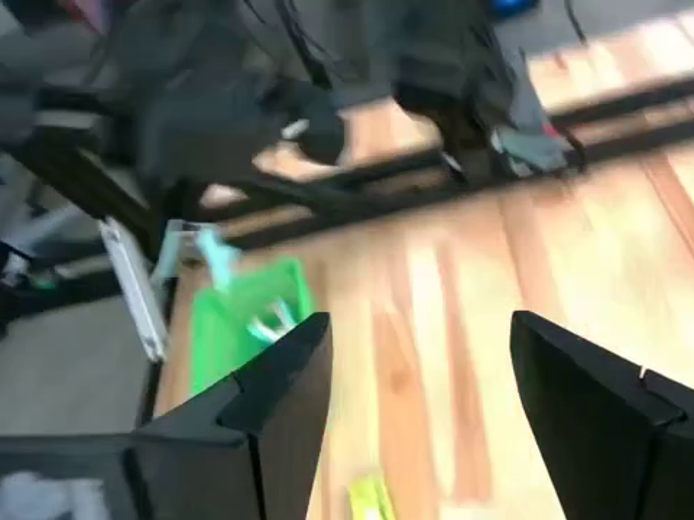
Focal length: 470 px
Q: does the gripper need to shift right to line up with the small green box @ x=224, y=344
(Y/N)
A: N
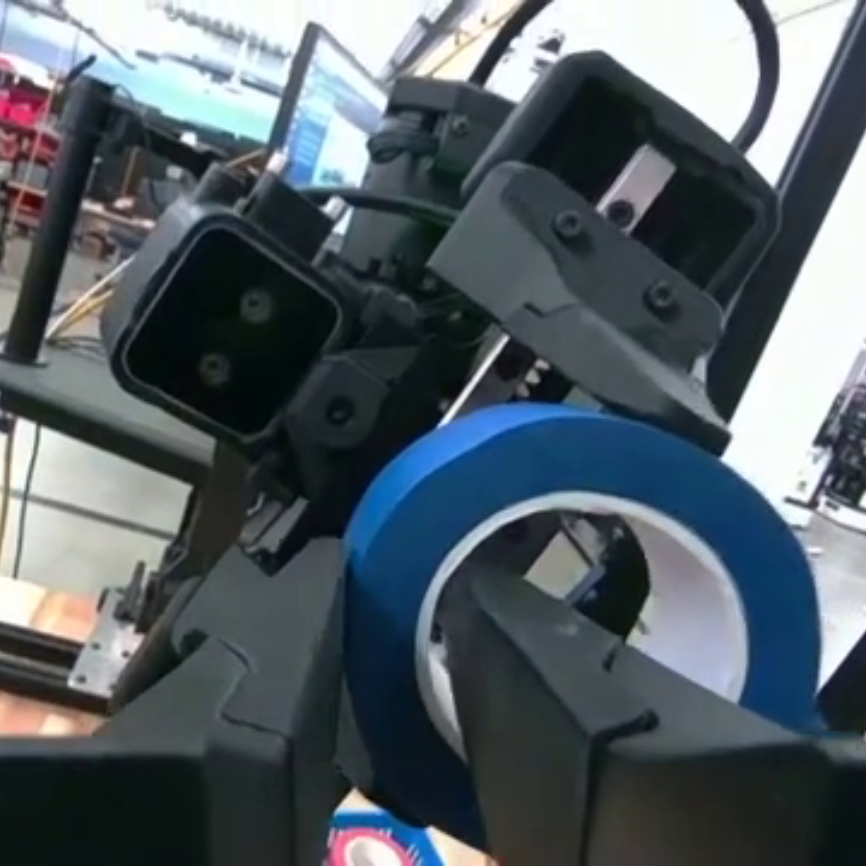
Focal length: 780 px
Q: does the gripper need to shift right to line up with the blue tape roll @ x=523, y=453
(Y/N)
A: Y
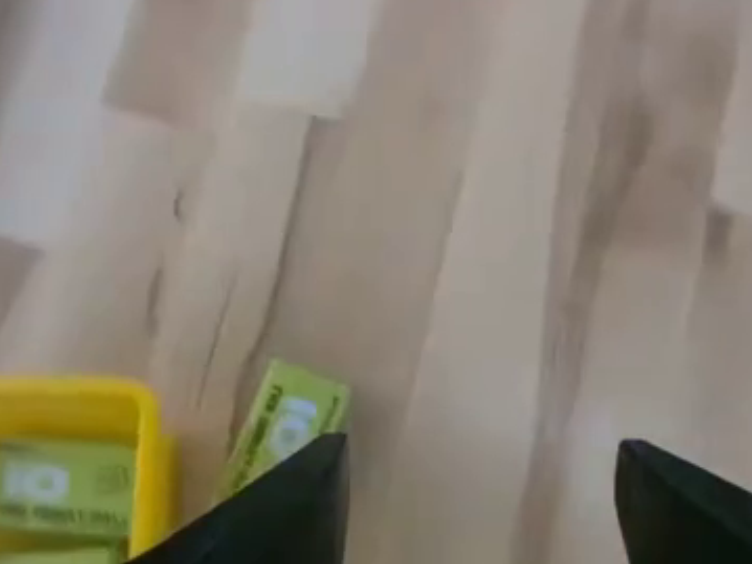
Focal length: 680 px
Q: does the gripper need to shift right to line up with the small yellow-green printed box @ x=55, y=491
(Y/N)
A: N
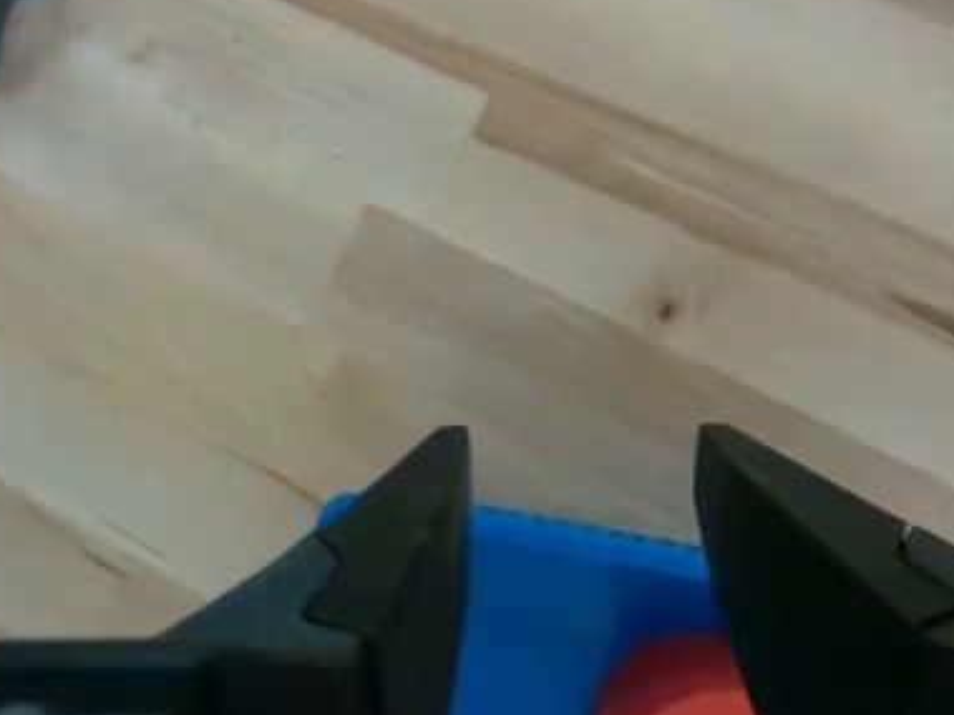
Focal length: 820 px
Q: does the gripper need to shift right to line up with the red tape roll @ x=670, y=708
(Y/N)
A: Y
